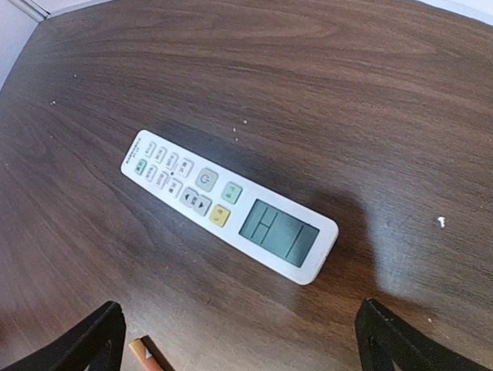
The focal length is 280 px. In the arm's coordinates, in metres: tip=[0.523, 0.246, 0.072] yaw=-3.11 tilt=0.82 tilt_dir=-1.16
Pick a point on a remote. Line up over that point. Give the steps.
Remote: pixel (287, 236)
Spot straight below the gripper: (278, 301)
Error right in the picture ≈ 0.011 m
Error up in the picture ≈ 0.035 m
Picture right, in the arm's axes = (cos(yaw), sin(yaw)) = (cos(-3.11), sin(-3.11)) = (-1.000, -0.032)
Picture up, in the arm's axes = (-sin(yaw), cos(yaw)) = (0.032, -1.000)
Move = error right × picture right + error up × picture up = 0.011 × (-1.000, -0.032) + 0.035 × (0.032, -1.000) = (-0.010, -0.035) m
Goal = tip + move = (0.523, 0.246) + (-0.010, -0.035) = (0.513, 0.211) m
Length of the move = √((-0.010)² + (-0.035)²) = 0.036 m
Already lined up (within 0.02 m)? 0.036 ≥ 0.02, so no
